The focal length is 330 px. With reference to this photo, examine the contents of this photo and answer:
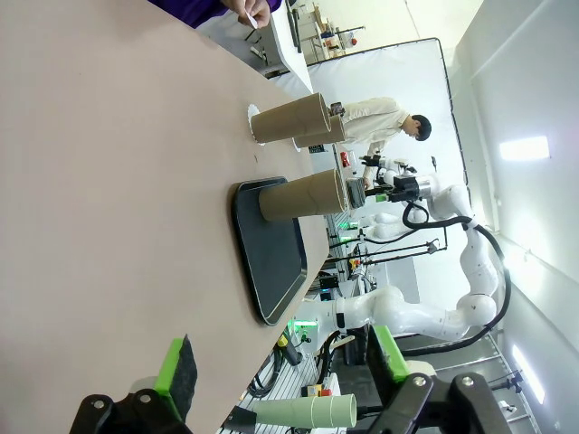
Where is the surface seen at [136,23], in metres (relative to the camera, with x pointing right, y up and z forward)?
(-0.194, 0.260, 0.343)

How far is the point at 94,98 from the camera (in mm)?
272

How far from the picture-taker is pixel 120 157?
30.3cm

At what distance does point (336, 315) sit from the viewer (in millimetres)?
1049

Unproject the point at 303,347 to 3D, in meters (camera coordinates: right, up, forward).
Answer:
(0.066, -0.432, 1.082)

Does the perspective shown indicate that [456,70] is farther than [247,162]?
Yes

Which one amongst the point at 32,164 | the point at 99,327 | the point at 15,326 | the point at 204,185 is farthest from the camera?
the point at 204,185

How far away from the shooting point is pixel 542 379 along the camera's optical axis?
7.453 ft

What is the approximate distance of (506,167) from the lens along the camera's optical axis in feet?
9.996

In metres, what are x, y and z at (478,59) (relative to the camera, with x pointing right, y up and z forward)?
(2.343, 1.985, 3.140)

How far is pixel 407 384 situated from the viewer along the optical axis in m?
0.094

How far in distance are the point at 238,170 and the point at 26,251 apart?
0.436 metres

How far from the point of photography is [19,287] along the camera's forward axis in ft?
0.566

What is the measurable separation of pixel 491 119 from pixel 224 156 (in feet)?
12.471

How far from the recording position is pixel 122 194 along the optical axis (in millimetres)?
298

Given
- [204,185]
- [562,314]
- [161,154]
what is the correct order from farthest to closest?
1. [562,314]
2. [204,185]
3. [161,154]

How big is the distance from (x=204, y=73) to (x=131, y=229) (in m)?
0.340

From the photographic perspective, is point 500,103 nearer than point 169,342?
No

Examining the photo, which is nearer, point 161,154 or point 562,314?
point 161,154

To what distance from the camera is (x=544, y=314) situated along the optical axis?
7.920 feet

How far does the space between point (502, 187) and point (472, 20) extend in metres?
2.084

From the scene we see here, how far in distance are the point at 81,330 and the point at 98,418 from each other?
184mm

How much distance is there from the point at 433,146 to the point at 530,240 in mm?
1473
